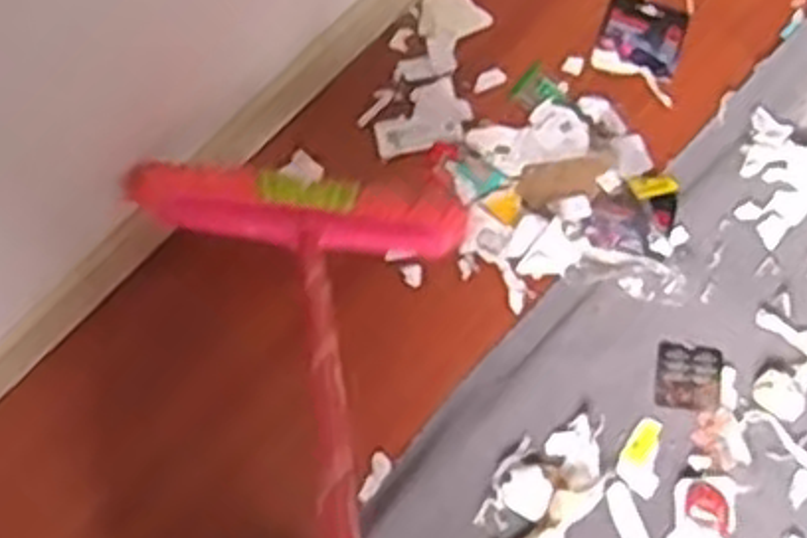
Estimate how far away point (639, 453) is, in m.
1.28
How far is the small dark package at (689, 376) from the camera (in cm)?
130.6
